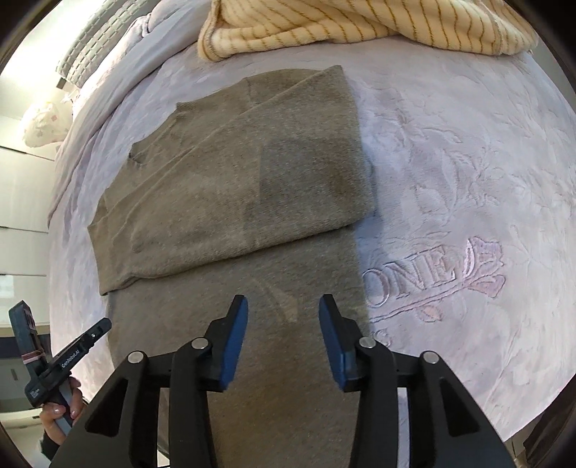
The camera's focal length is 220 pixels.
What's the camera depth reading for the spot at x=117, y=300? (Unit: cm)
approx. 27.6 centimetres

camera to the spot at x=351, y=257 distance pls
(Unit: cm)
approx. 16.4 centimetres

For this image, determine the depth of the spot at x=326, y=139. (Unit: cm)
approx. 17.6 centimetres

is the camera less than 3 centimetres away from the spot at x=194, y=361
no

Judging from the image, how far is the spot at x=194, y=361 from the spot at x=117, y=300? (Unit: cm)
approx. 32.1 centimetres

